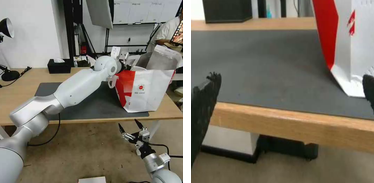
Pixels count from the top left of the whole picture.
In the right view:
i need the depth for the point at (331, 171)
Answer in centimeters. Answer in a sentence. The point at (331, 171) lies at roughly 114.0 cm from the camera.
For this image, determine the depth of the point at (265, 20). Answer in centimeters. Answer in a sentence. The distance between the lens and the point at (265, 20) is 78.3 cm.
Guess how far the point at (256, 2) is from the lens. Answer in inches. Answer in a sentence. From where the picture was taken, the point at (256, 2) is about 44.7 in away.
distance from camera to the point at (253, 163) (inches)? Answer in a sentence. Along the camera's viewing axis, the point at (253, 163) is 47.6 in out.
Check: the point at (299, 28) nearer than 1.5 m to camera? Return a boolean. True
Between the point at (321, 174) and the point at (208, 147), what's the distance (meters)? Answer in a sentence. From the point at (321, 174) to the point at (208, 147) it is 0.858 m.
